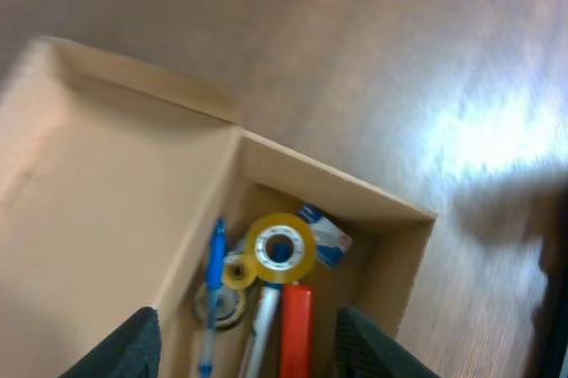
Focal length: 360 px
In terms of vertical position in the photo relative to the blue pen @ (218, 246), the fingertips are further down.
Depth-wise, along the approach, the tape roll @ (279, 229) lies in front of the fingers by 17.1 cm.
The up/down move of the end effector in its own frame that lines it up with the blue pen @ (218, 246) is 8.6 cm down.
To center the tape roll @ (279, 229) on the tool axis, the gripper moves 2.2 cm right and 7.3 cm down.
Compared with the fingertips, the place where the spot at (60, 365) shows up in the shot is lower.
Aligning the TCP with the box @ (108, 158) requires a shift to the left.
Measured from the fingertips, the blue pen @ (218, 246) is 18.8 cm away.
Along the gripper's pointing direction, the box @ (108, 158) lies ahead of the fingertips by 15.2 cm.
